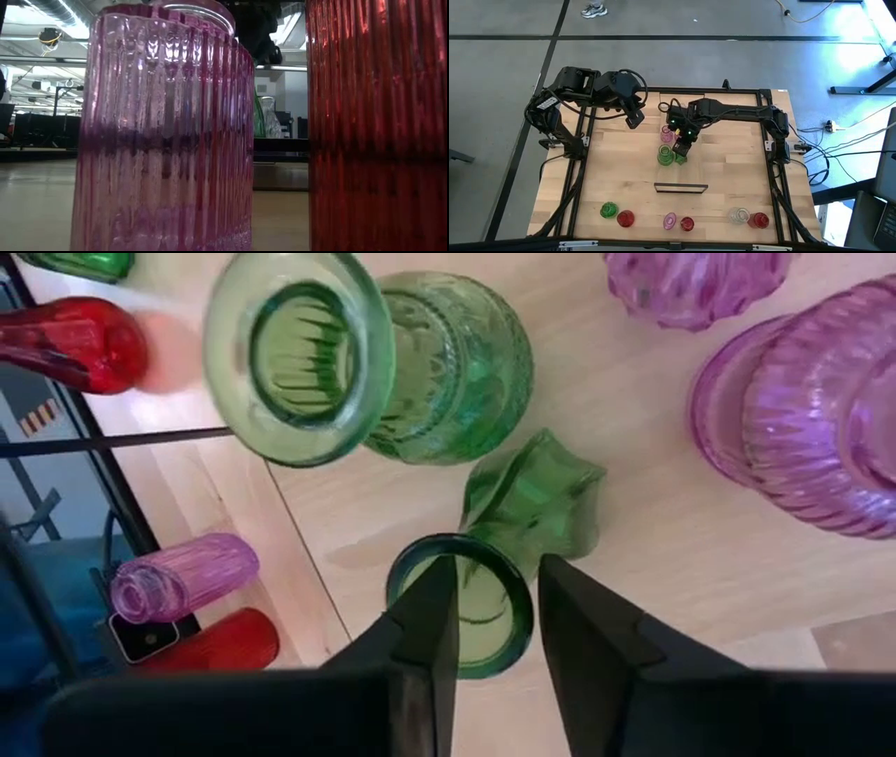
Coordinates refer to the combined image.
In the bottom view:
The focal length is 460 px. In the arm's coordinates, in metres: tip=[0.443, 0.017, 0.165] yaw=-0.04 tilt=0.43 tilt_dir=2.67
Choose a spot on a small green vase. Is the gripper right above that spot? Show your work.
Small green vase: at (482, 630)
Where the gripper would land: (489, 580)
Gap right in the image: about -0.002 m
Gap up in the image: about -0.012 m
Image right, in the arm's axes = (cos(yaw), sin(yaw)) = (cos(-0.04), sin(-0.04)) = (0.999, -0.040)
Image up, in the arm's axes = (-sin(yaw), cos(yaw)) = (0.040, 0.999)
Move = gap right * image right + gap up * image up = -0.002 * (0.999, -0.040) + (-0.012) * (0.040, 0.999) = (-0.002, -0.012) m
New position = tip + move = (0.443, 0.017) + (-0.002, -0.012) = (0.441, 0.005) m
Length of the move = sqrt((-0.002)^2 + (-0.012)^2) = 0.012 m
Lined up (within 0.02 m)? 0.012 < 0.02, so yes
